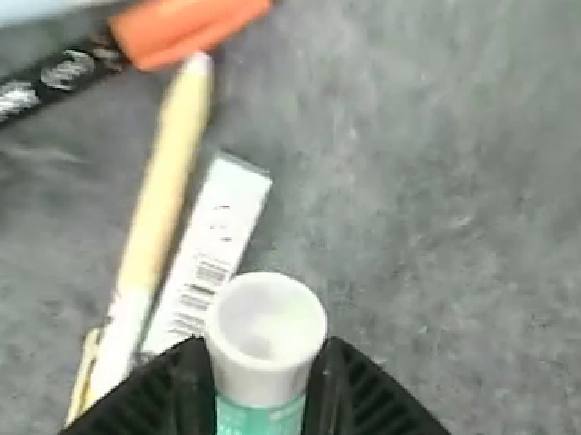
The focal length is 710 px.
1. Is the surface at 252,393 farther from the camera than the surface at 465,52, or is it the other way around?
surface at 465,52
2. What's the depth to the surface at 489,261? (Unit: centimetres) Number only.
21.2
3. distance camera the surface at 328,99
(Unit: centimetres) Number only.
19.8
